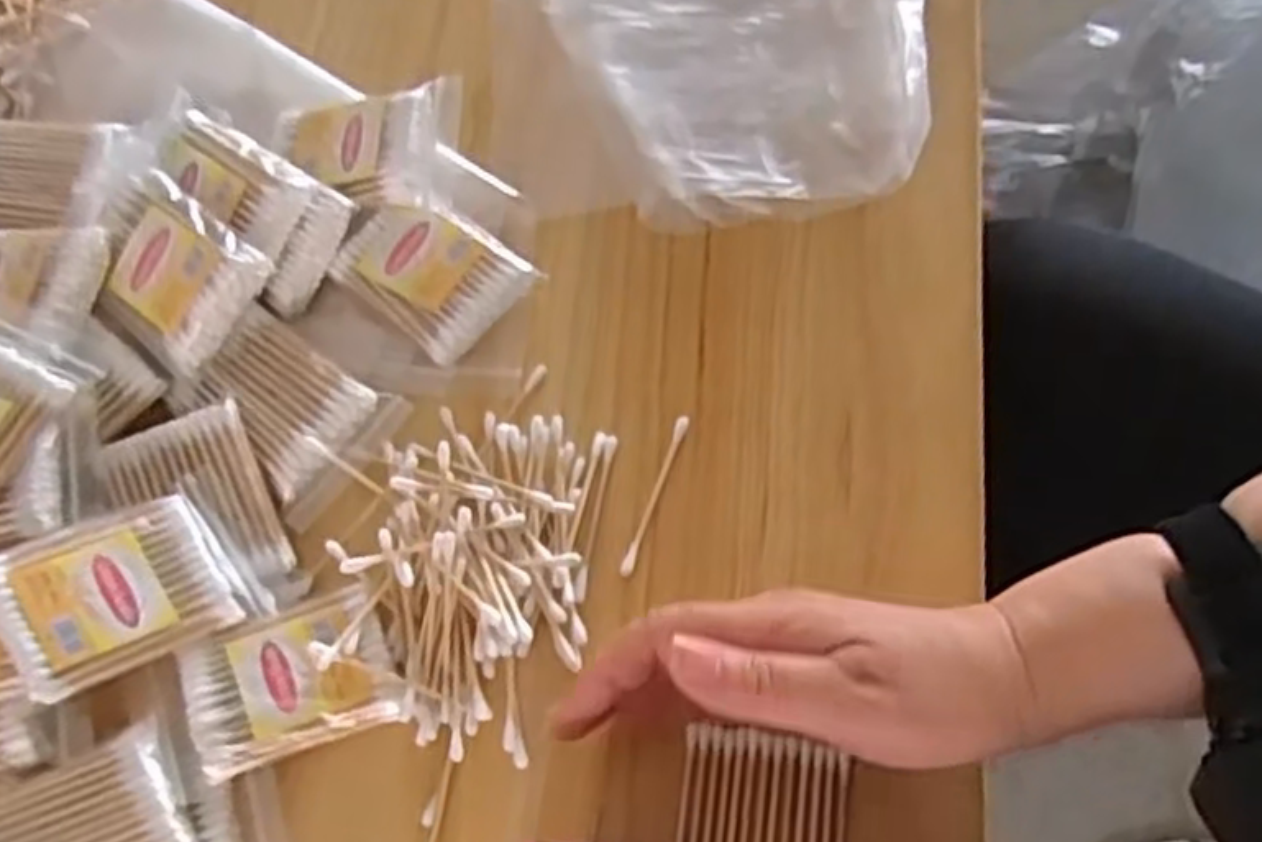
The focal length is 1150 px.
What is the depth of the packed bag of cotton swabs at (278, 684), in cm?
42.7
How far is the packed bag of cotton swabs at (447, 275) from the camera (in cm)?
49.9
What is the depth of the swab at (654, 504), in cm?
46.7
